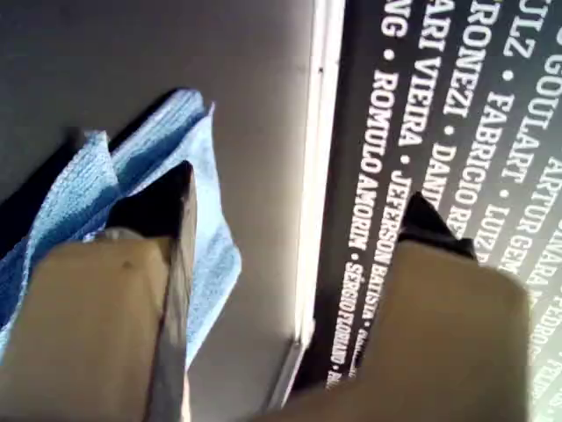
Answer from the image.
How much more remote from the camera is pixel (492, 195) than pixel (542, 67)?
Answer: Approximately 118 mm.
What's the camera depth reading for pixel (386, 129)?
Answer: Approximately 598 mm.
Let me know the depth of pixel (524, 103).
Answer: Approximately 517 mm.
How far does pixel (493, 18) lie from the point of view of this shot?
Answer: Approximately 475 mm.
Guess how far pixel (438, 88) is from the lens.
Answer: Approximately 541 mm.
Estimate the distance between the camera and pixel (341, 307).
Answer: Approximately 874 mm.
Quick check: how far is pixel (524, 103) from pixel (386, 129)?
Answer: Approximately 157 mm.
